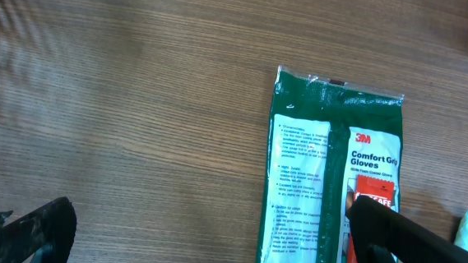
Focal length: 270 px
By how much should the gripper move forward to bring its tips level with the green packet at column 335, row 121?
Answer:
14.6 cm
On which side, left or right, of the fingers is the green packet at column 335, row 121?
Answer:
right
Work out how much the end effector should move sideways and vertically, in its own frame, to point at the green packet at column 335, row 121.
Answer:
right: 11.0 cm; down: 3.8 cm
